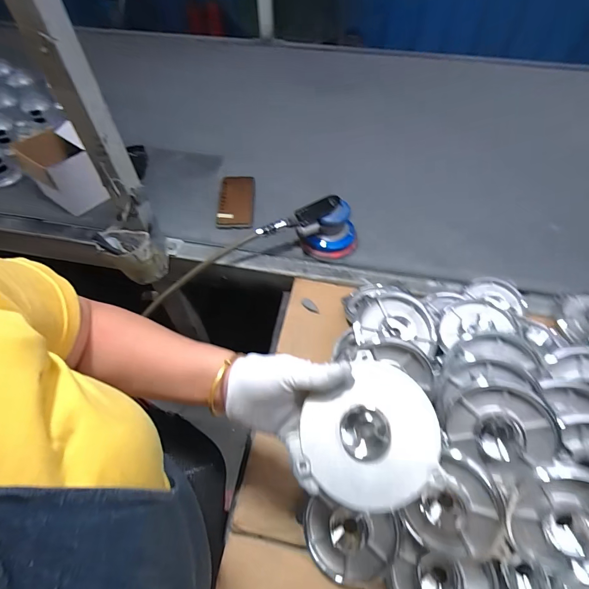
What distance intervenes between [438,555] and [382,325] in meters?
0.27

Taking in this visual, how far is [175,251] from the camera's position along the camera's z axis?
71.3cm

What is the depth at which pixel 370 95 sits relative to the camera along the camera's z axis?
4.778ft

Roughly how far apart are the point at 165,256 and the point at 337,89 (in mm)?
1162

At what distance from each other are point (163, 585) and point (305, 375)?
0.554 ft

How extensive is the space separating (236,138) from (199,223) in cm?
121.1

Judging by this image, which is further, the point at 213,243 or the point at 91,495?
the point at 213,243

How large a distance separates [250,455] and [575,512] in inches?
14.45

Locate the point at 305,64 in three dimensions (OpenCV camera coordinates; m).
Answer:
(0.046, -0.927, 1.431)

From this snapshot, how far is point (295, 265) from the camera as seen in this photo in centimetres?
69.3

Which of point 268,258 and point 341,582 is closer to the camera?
point 341,582

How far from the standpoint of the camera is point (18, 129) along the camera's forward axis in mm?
945

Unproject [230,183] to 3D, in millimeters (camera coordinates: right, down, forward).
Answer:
(-155, -269, 860)

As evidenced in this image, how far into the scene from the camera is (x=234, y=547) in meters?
0.43

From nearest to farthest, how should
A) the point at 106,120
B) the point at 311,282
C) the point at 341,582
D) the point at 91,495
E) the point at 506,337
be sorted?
1. the point at 91,495
2. the point at 341,582
3. the point at 506,337
4. the point at 106,120
5. the point at 311,282

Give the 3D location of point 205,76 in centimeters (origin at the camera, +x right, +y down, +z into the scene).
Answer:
(-41.4, -100.7, 164.4)

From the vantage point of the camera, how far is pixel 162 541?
0.23 m

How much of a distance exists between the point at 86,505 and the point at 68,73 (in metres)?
0.51

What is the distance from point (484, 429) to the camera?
39.1 cm

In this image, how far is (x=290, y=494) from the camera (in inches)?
18.12

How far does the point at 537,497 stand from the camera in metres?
0.36

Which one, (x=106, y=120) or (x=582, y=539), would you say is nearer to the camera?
(x=582, y=539)

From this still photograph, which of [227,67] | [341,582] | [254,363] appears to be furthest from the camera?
[227,67]
